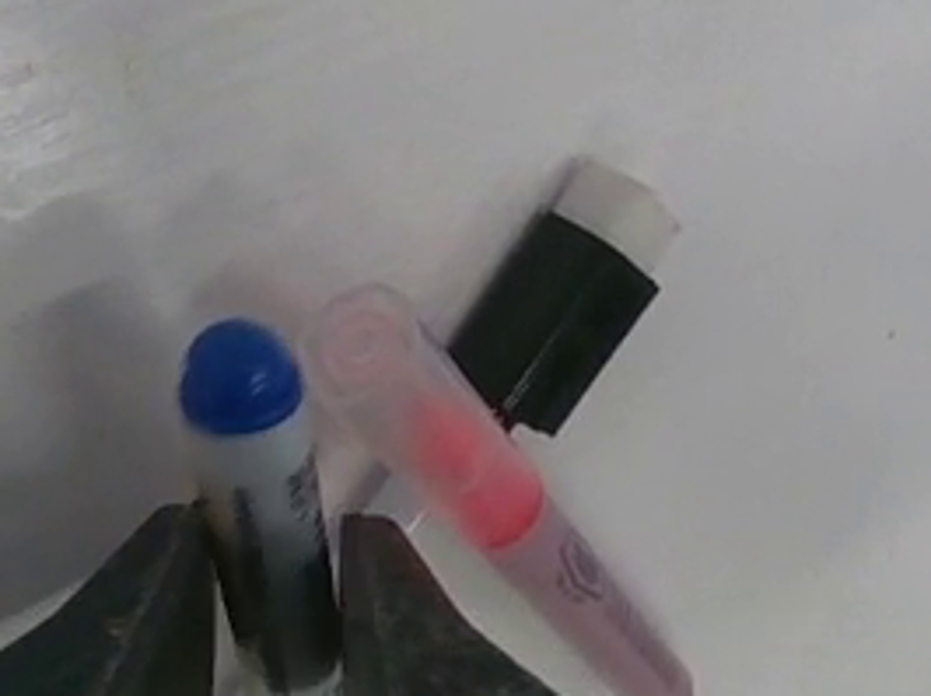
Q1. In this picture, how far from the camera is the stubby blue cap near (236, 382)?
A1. I'd say 12.3 centimeters.

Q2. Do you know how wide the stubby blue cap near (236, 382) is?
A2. Around 1.0 centimeters, I'd say.

